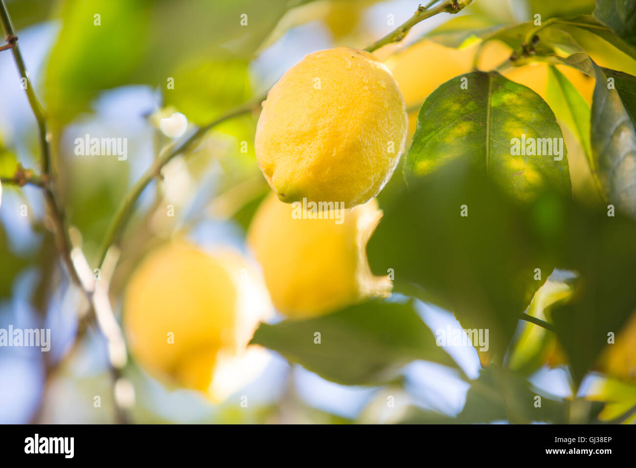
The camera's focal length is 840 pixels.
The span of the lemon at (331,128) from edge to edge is 64 millimeters.
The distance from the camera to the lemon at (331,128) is 360 millimeters.
